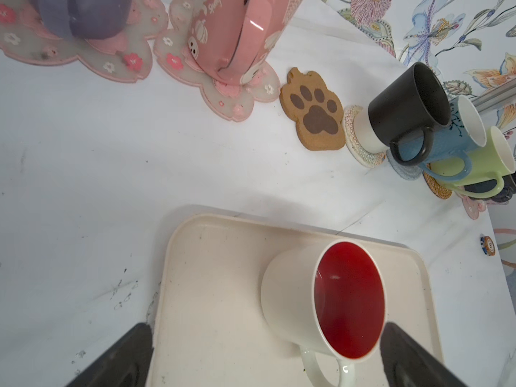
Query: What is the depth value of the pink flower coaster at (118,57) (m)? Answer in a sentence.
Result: I'd say 0.228 m.
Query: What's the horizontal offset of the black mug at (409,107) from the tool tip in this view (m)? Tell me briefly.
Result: Estimate: 0.185 m to the right.
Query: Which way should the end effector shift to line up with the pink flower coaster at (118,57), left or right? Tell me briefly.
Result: Left, judging by the image.
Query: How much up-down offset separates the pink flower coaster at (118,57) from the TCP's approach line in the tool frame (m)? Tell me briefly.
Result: 0.099 m up relative to the gripper axis.
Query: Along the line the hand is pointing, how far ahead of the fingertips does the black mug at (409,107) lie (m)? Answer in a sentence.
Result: The black mug at (409,107) is 0.258 m ahead.
